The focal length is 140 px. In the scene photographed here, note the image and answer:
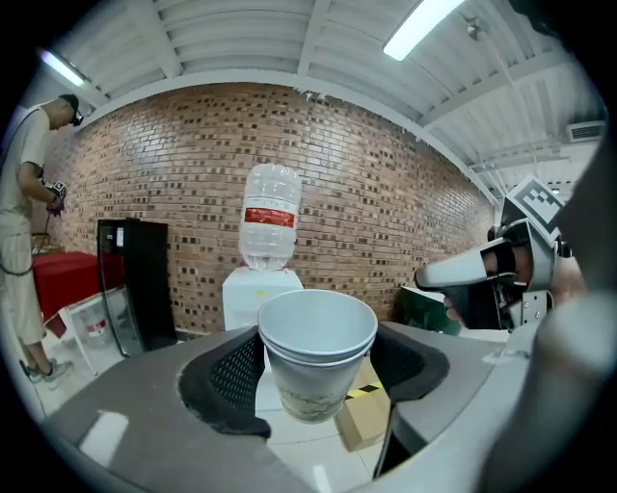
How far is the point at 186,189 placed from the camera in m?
0.84

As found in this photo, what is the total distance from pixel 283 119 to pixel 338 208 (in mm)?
864

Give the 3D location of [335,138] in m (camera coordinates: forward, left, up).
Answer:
(1.044, -0.206, 0.930)

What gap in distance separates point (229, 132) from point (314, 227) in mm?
1014

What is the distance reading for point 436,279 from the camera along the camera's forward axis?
4.47 inches

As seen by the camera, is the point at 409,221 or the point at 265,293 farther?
the point at 409,221

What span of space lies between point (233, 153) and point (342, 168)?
85.5cm

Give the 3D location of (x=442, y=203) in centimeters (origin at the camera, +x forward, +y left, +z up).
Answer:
(143.3, -166.8, 57.0)

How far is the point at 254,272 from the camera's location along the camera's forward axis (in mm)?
560

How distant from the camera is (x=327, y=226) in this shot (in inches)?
43.69

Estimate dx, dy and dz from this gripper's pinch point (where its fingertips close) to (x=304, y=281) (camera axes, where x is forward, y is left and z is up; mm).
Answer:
(1003, 57, -206)

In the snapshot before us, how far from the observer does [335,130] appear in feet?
3.40

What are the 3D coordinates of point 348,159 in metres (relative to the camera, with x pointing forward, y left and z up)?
(1.089, -0.318, 0.749)

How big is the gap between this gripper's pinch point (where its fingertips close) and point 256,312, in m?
0.45

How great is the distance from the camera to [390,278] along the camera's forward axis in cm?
131.1

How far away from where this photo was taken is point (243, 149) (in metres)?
0.91

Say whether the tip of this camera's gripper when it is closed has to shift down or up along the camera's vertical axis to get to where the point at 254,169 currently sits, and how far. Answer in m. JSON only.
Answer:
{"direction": "up", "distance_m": 0.362}

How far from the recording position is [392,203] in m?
1.23

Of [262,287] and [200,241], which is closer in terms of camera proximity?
[262,287]

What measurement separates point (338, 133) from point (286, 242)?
113.3 centimetres

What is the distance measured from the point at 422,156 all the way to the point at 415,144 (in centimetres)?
15.9

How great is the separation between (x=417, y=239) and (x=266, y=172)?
158.4 centimetres

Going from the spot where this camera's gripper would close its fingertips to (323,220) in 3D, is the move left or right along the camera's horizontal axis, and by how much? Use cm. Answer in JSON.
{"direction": "right", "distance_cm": 9.1}

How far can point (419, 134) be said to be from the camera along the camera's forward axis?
125.3cm

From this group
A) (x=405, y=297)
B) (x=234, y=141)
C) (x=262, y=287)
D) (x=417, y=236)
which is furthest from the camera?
(x=417, y=236)

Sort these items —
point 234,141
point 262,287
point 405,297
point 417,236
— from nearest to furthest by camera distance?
1. point 262,287
2. point 234,141
3. point 405,297
4. point 417,236

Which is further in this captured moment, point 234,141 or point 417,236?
point 417,236
